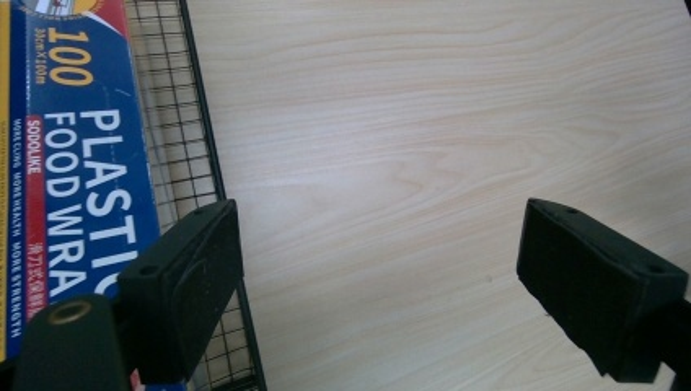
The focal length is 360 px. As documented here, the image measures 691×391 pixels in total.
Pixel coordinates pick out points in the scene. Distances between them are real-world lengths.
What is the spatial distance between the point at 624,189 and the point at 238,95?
0.371m

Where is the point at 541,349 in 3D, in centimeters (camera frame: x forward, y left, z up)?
(29.0, -16.2, -12.7)

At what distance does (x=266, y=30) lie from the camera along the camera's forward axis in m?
0.268

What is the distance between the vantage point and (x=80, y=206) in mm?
127

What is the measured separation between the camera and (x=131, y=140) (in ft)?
0.474

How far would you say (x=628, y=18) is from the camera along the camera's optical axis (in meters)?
0.391

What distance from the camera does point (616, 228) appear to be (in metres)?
0.335

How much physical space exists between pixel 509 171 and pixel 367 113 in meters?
0.137

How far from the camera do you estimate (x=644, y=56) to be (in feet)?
1.273

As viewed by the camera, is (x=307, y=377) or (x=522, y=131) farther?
(x=522, y=131)

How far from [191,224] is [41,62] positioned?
4.99 inches

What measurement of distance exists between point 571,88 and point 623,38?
0.108 metres

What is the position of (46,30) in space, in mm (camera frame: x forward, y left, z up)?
(152, 129, 72)

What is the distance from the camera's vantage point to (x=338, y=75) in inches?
10.95

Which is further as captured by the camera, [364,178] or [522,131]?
[522,131]

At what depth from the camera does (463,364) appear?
0.880ft

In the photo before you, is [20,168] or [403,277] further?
[403,277]
